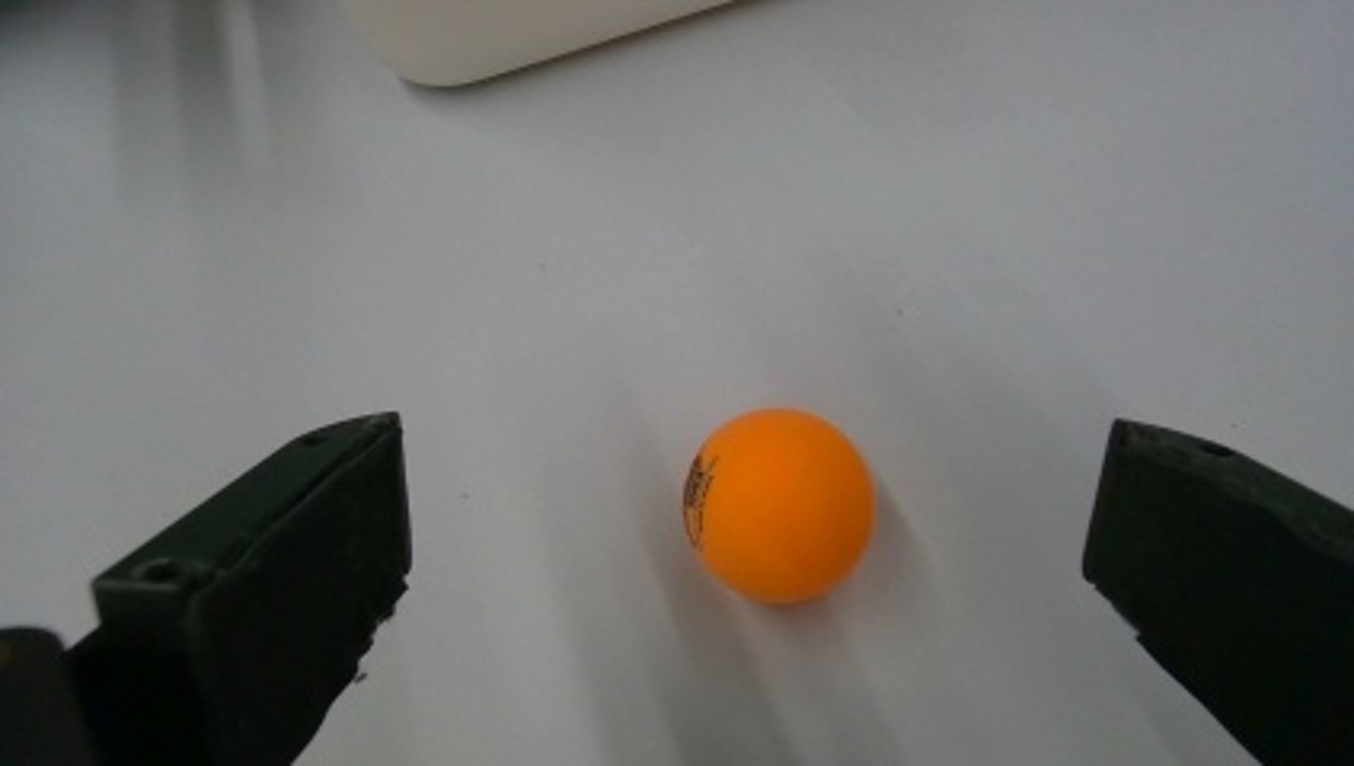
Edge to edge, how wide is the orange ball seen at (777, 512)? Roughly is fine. 4 centimeters
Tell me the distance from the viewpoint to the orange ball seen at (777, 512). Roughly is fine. 13 centimeters
